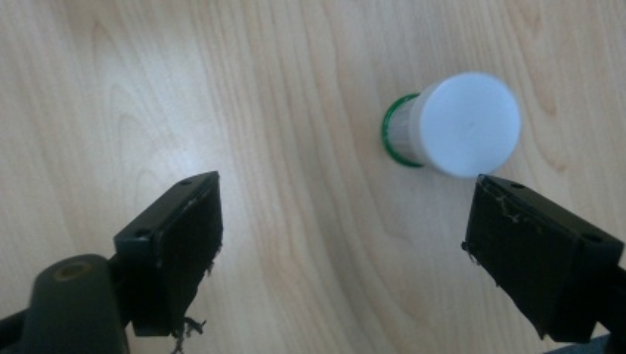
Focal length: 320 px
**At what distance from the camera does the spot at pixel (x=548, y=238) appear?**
6.8 centimeters

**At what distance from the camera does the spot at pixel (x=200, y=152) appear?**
16.8 centimeters

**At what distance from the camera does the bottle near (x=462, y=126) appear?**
11.9 centimeters

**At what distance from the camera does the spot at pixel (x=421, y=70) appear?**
17.1 centimeters

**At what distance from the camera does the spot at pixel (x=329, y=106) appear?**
17.0 centimeters

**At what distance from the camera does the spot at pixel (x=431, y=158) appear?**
12.0 centimeters

